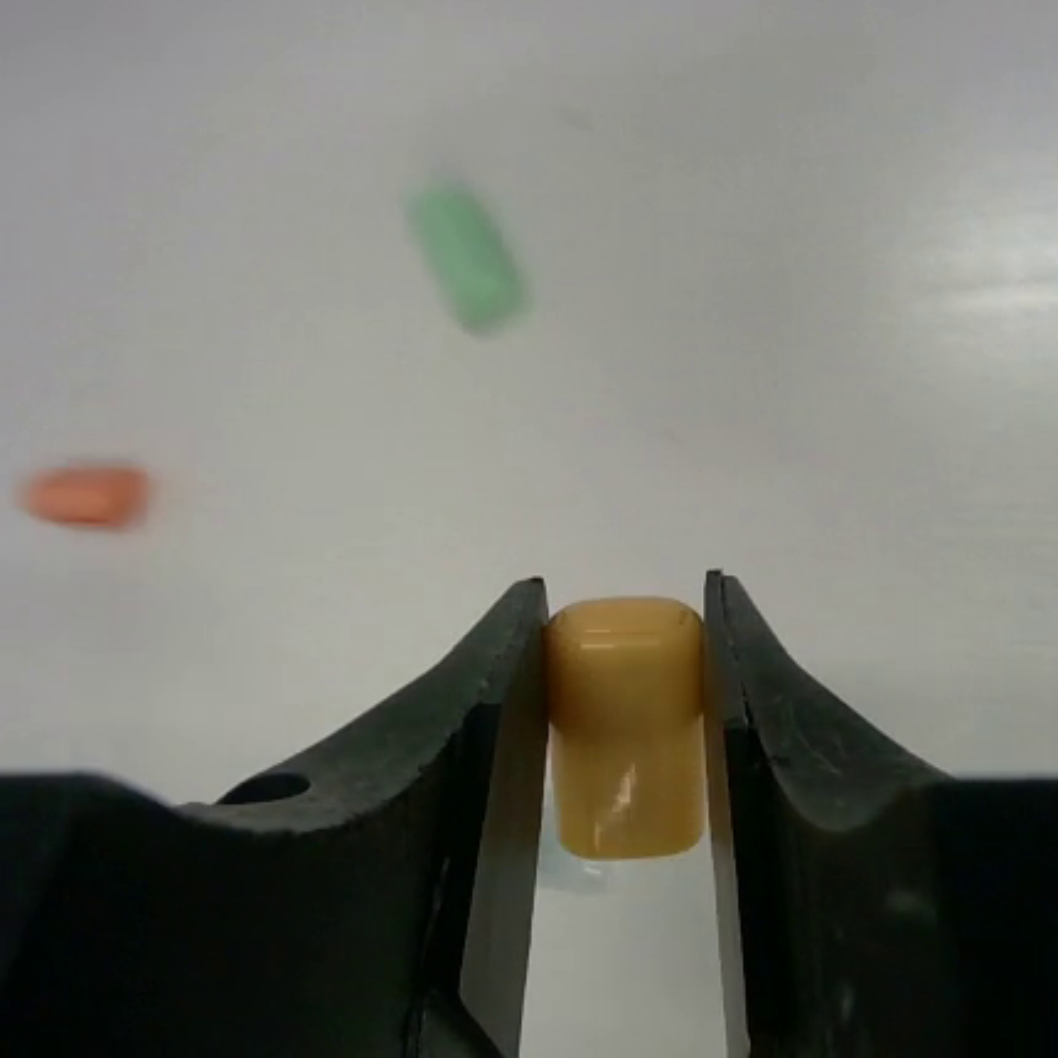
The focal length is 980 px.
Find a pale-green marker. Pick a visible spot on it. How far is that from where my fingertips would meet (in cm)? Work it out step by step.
Where the fingertips would meet: pixel (630, 600), depth ≈ 14.9 cm
Pale-green marker: pixel (458, 239), depth ≈ 31.1 cm
Ahead = object depth − fingertip depth = 31.1 − 14.9 = 16.2 cm
Right of the fingertips ≈ -6.0 cm
Down from the fingertips ≈ -9.4 cm
Straight-line distance = √(ahead² + right² + down²) = √(16.2² + (-6.0)² + (-9.4)²) = 19.7 cm
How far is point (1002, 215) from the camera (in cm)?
26.1
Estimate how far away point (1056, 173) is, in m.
0.257
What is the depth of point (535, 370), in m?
0.305
